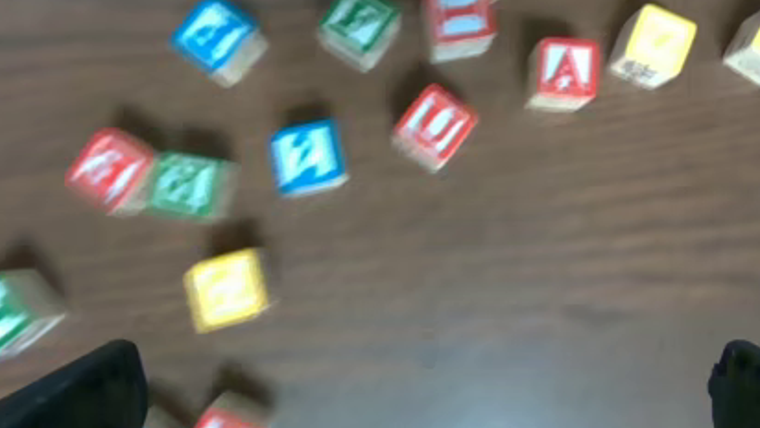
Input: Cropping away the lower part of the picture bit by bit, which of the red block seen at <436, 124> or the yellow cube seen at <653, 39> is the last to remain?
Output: the yellow cube
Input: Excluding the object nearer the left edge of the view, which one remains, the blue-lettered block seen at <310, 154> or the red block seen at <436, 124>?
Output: the red block
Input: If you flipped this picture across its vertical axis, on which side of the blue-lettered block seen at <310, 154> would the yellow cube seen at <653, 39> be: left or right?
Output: left
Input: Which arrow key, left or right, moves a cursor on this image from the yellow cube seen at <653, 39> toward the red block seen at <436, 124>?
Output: left
